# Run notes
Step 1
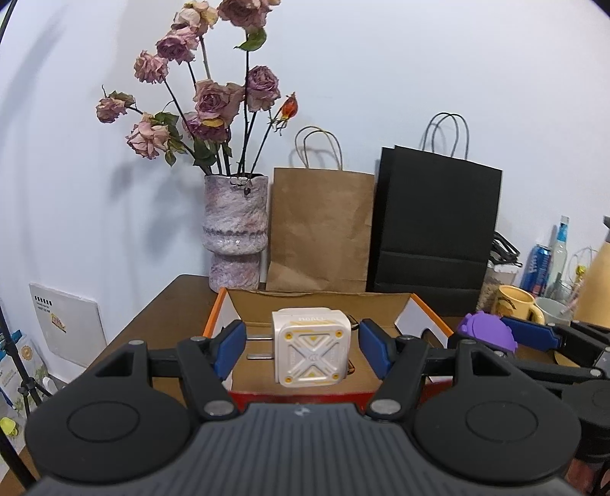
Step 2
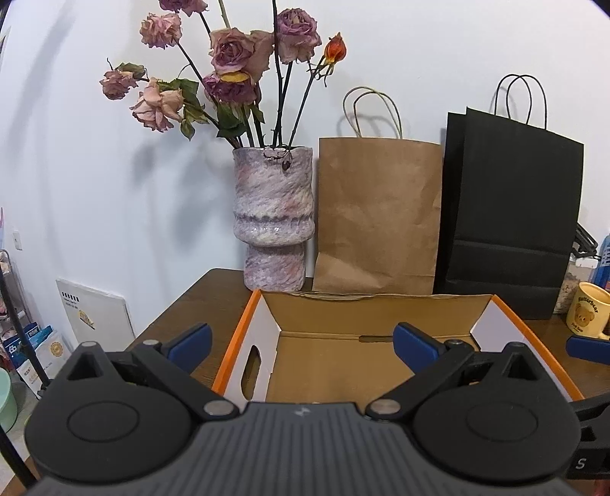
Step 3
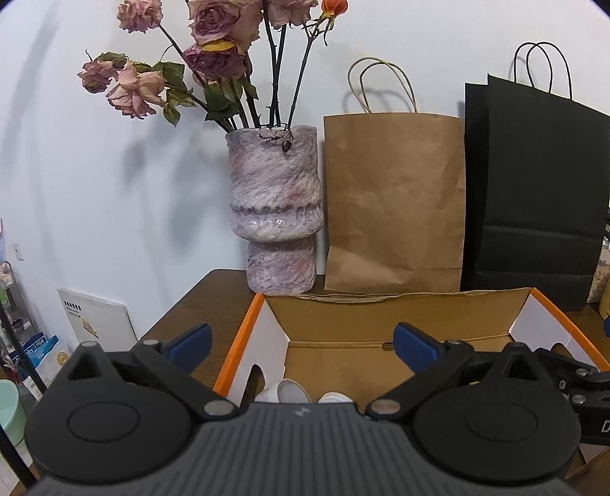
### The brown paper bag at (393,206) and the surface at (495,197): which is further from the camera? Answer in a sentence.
The brown paper bag at (393,206) is the farther one.

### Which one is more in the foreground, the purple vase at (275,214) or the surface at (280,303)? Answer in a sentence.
The surface at (280,303) sits closer.

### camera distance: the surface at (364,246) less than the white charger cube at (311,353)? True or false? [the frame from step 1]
False.

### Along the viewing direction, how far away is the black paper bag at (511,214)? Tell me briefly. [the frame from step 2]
Close to 35.0 cm.

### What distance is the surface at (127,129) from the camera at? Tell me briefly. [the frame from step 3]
Around 48.7 cm.

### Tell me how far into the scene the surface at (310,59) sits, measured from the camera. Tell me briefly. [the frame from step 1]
51.9 cm, roughly.

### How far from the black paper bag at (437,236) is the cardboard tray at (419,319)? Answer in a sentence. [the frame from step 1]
I get 17.5 cm.

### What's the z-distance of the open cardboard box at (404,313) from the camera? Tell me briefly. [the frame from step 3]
About 28.9 cm.

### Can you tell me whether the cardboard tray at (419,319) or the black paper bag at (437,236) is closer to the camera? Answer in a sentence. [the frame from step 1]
The cardboard tray is nearer the lens.

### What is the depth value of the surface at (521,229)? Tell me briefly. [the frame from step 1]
Looks like 61.3 cm.

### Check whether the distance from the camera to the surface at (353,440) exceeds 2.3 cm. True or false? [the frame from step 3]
True.

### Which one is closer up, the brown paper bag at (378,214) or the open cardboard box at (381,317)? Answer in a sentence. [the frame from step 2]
That would be the open cardboard box.

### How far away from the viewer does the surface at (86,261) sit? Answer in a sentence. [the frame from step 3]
The camera is 66.5 cm from the surface at (86,261).

